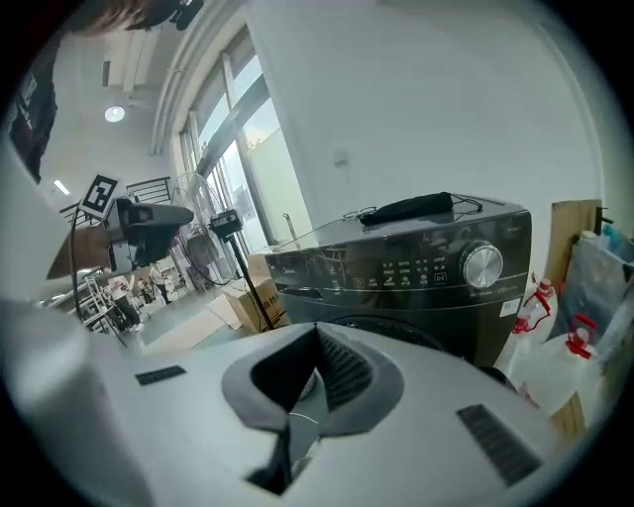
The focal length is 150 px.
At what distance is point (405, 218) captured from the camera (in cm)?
28.8

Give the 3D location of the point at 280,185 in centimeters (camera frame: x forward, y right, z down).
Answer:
(158.6, -40.2, -73.5)

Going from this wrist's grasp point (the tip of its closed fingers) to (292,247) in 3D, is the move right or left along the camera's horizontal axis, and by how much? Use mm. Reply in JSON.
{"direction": "left", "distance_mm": 55}

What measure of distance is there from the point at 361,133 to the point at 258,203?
4.968 ft

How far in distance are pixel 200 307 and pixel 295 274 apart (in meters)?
2.963

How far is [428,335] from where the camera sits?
0.726 feet

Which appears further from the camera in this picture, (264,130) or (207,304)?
(207,304)

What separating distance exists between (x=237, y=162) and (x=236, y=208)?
70.9 centimetres

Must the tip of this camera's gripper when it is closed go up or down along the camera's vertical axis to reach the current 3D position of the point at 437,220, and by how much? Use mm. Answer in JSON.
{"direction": "up", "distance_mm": 101}

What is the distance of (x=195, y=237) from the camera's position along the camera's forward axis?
2.572 m

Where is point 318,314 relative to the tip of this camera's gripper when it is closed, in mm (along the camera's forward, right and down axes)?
(263, 13, 113)

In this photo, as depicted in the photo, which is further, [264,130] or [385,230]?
[264,130]

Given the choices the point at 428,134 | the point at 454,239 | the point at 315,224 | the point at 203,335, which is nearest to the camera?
the point at 454,239

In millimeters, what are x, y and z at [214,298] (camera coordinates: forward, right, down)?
(2490, -1975, 934)

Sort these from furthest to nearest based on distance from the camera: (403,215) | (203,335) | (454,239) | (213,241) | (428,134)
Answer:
1. (213,241)
2. (203,335)
3. (428,134)
4. (403,215)
5. (454,239)

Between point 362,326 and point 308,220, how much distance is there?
4.445 ft

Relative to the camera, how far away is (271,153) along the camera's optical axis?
4.895 feet

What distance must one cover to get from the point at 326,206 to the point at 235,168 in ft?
5.847

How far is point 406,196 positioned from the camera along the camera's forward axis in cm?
75.7

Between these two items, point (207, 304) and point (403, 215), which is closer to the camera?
point (403, 215)

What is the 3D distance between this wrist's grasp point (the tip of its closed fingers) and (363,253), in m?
0.167

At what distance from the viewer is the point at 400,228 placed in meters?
0.223

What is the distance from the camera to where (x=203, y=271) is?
308.3 cm

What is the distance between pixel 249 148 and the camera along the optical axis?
64.74 inches

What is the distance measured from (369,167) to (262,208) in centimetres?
148.7

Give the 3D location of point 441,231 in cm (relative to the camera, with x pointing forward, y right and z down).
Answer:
(16.9, 17.2, -2.6)

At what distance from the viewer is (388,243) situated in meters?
0.213
